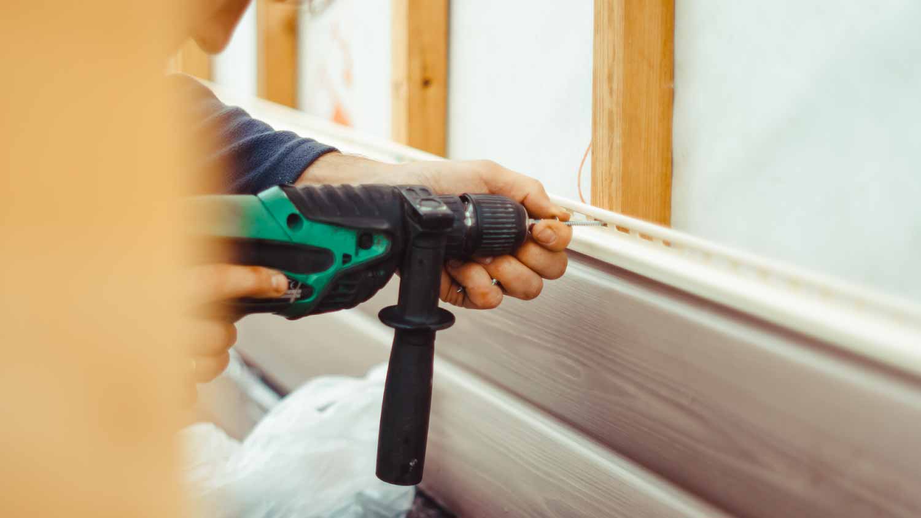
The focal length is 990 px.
> How far is the orange wire at (580,173) from the drill side handle at (412,341)?
360 mm.
> Camera distance of the drill side handle?
592 mm.
> Could you check if the orange wire is closer to the camera than 400 mm?
No.
> What's the depth of the drill bit in this frame?
649 mm.
> Estimate depth: the surface at (236,139).
774 mm.
> Calculate the distance from the surface at (317,444) to the drill bit at (571,223).
283 mm.
> Is it the case that the surface at (317,444) lies farther from the camera than the surface at (51,251)?
Yes.
> Measure the surface at (236,139) to the surface at (721,151), straight line.
378 mm.
